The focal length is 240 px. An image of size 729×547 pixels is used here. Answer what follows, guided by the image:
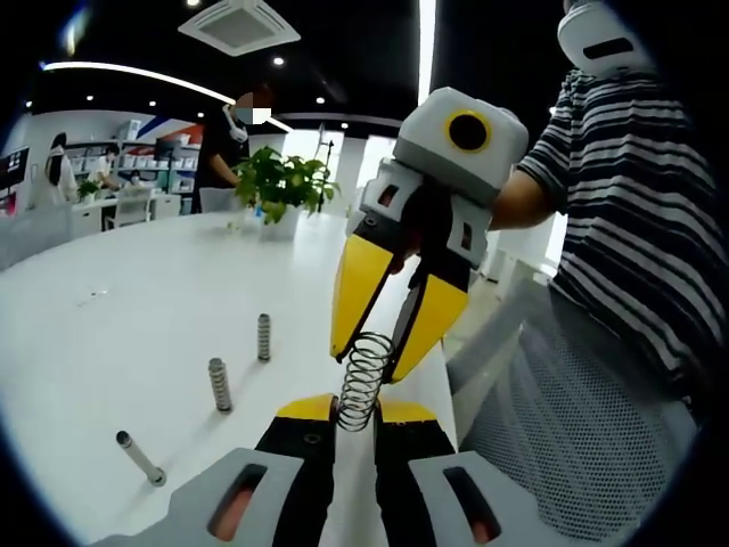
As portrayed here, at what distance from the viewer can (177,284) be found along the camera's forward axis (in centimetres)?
35.5

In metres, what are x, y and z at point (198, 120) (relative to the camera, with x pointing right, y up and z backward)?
(-3.342, 3.350, -3.277)

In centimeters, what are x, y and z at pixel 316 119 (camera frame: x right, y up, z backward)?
(-97.1, 358.1, -435.3)

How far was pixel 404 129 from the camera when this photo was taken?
0.13 meters

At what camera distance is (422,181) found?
0.471ft

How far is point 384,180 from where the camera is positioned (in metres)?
0.14

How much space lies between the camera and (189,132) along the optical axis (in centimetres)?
325.6

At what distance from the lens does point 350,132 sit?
457.4 cm

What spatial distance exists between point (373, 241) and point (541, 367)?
25.3 centimetres

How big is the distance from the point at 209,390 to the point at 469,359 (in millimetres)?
321

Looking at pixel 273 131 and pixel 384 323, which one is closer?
pixel 384 323

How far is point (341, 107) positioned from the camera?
3938mm

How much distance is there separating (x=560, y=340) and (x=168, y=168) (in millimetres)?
4395

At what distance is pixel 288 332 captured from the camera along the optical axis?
1.033 ft

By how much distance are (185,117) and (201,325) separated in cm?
546.1

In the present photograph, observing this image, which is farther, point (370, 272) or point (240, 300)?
point (240, 300)

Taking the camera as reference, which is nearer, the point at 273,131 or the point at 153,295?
the point at 153,295

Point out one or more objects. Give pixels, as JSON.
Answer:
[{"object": "spring", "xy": [362, 382]}, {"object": "striped shirt", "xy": [615, 228]}]
